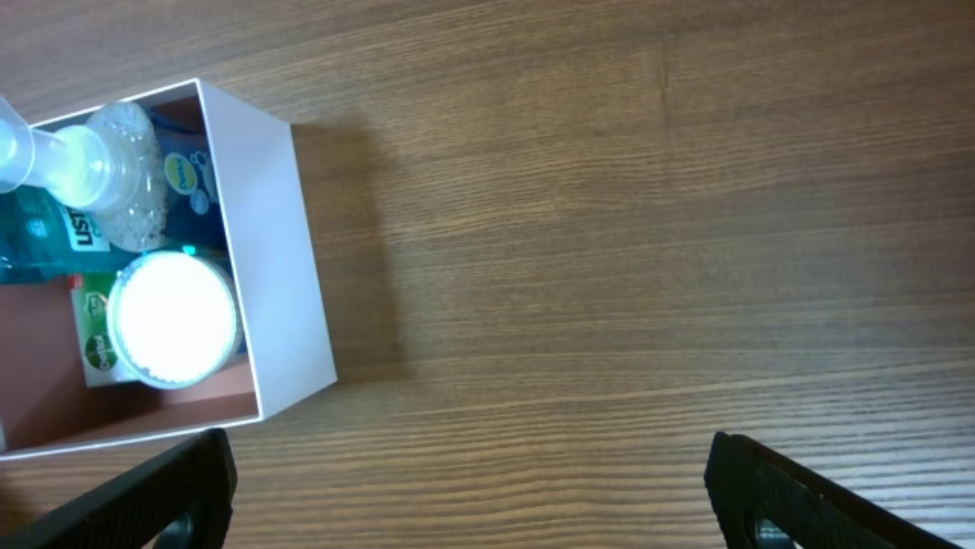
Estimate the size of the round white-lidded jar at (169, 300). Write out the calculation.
Physical size: about 7.9 cm
Edges: (161, 252), (185, 386)
Apparent size = sqrt((185 - 161)^2 + (386 - 252)^2) = 136 px
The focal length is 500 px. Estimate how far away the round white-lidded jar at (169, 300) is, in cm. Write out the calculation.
Depth = focal length * physical size / apparent size = 500 * 7.9 / 136 = 29.0 cm
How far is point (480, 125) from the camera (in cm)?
33.5
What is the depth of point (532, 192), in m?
0.331
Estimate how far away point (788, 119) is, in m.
0.304
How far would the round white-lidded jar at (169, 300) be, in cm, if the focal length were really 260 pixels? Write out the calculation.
Depth = focal length * physical size / apparent size = 260 * 7.9 / 136 = 15.1 cm
